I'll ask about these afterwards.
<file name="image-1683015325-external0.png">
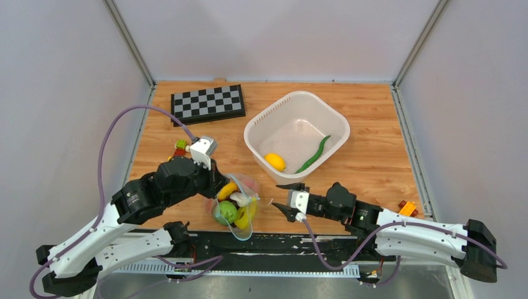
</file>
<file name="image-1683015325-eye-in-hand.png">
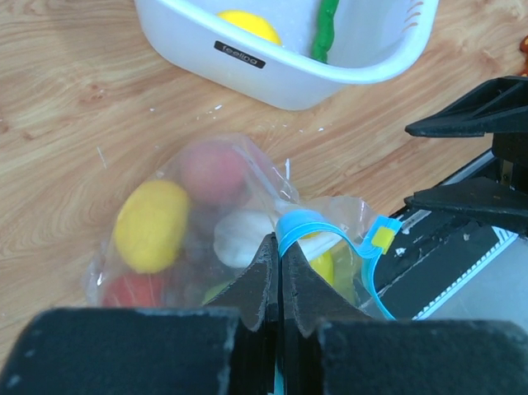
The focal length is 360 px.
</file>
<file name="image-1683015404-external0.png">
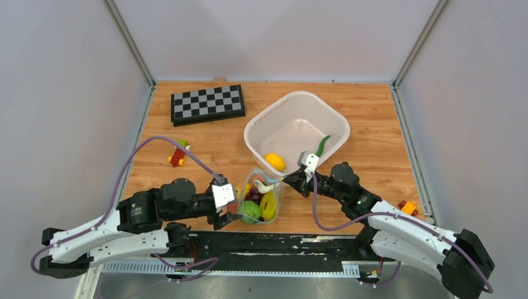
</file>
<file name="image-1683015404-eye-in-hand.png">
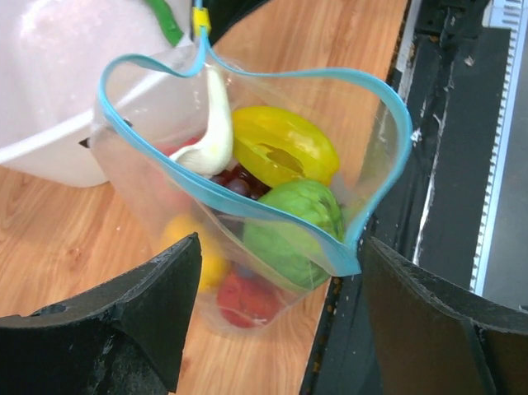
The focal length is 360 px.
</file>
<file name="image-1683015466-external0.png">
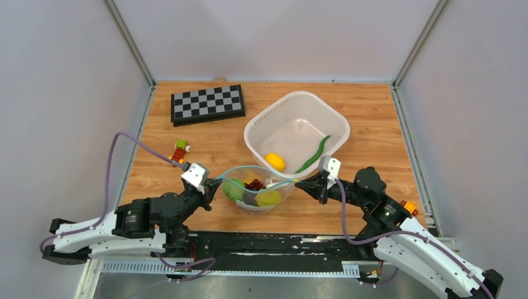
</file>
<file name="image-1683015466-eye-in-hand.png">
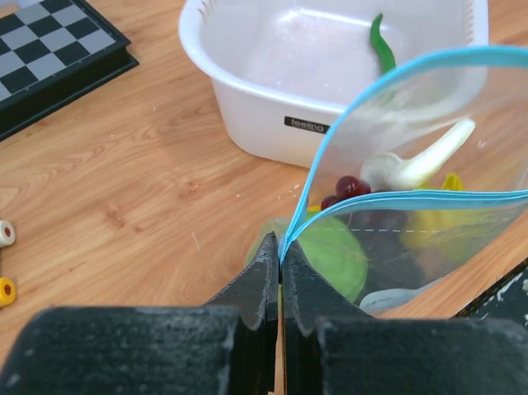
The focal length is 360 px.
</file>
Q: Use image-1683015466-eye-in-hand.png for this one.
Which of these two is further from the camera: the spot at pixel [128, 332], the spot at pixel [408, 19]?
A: spot at pixel [408, 19]
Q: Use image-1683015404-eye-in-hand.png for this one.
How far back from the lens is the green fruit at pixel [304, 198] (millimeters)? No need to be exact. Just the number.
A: 219
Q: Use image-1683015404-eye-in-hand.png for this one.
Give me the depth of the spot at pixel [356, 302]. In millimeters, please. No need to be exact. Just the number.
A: 338
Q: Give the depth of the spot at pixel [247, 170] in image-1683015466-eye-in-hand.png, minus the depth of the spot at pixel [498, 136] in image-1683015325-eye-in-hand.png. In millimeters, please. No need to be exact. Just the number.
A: 180
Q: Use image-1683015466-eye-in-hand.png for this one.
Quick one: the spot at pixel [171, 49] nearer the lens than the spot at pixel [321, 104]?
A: no
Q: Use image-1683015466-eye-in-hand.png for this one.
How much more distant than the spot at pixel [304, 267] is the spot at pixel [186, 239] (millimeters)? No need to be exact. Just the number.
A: 284
